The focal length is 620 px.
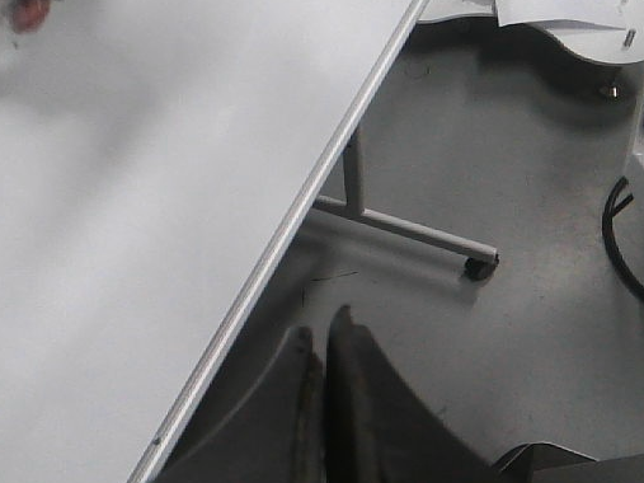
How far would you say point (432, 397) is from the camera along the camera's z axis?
1250 mm

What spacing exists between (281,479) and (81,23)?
0.39 m

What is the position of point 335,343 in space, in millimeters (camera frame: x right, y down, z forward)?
(3, 19, 113)

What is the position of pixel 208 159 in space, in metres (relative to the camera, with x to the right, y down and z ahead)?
(-0.084, -0.061, 0.462)

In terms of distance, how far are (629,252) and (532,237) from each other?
8.24 inches

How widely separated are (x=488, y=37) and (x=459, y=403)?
1185mm

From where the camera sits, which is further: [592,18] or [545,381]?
[592,18]

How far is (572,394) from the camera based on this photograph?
48.49 inches

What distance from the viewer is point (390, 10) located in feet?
2.09

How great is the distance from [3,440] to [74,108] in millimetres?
197

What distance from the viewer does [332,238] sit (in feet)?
4.93

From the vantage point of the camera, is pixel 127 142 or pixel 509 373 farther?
pixel 509 373

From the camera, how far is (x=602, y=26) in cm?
166.5

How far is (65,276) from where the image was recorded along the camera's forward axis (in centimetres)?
38.1

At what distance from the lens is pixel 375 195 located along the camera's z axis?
5.169 feet

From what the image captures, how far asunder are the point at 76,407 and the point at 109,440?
3.2cm

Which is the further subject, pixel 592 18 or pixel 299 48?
pixel 592 18

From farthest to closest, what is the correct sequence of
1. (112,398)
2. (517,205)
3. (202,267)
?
(517,205) → (202,267) → (112,398)

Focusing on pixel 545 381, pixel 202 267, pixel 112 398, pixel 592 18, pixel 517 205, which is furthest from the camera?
pixel 592 18

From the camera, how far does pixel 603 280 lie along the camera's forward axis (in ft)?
4.52

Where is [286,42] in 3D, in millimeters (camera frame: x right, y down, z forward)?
(-30, -167, 521)

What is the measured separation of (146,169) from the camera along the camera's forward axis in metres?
0.42

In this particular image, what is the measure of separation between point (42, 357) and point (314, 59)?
1.080 feet
